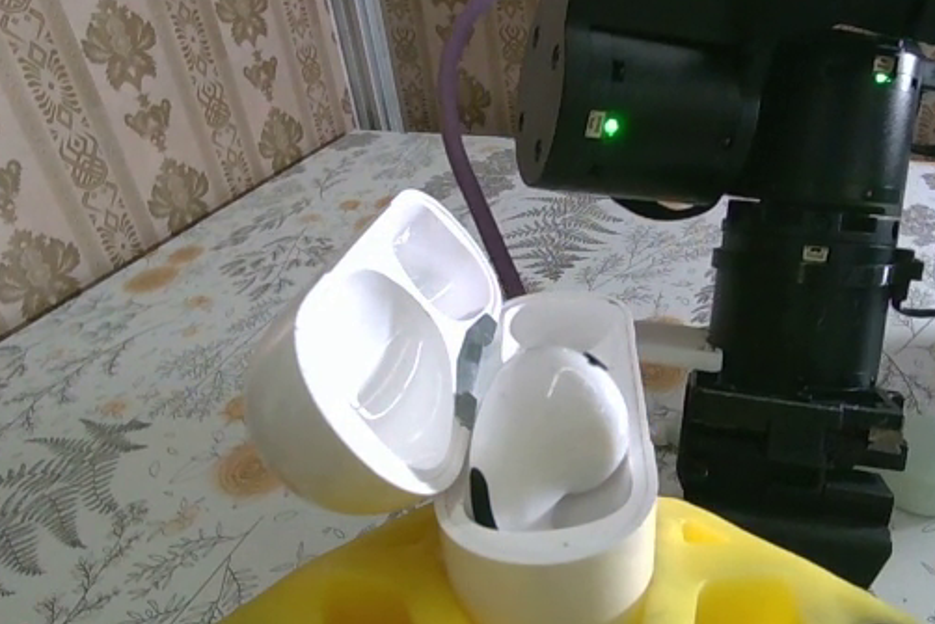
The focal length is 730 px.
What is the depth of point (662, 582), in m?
0.069
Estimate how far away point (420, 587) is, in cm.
6.8
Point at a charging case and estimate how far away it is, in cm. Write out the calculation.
Location: (369, 373)
Opposite edges: (333, 267), (644, 594)
Size in the image = √((644 − 333)² + (594 − 267)²) = 451 px
Physical size ≈ 4.3 cm
Depth = focal length × physical size ÷ size in the image = 730 × 4.3 ÷ 451 = 7.0 cm
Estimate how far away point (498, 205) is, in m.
0.632
